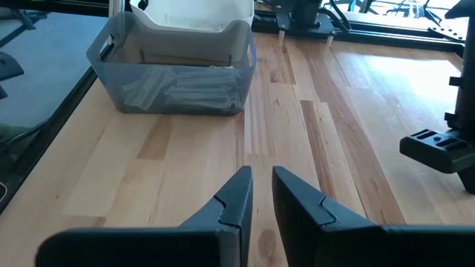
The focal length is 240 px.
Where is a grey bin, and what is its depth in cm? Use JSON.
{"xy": [171, 73], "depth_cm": 28.1}
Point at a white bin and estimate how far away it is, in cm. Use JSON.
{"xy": [205, 15], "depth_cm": 47.6}
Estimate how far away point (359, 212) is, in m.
0.258
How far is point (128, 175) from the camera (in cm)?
26.0
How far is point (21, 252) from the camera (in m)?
0.202
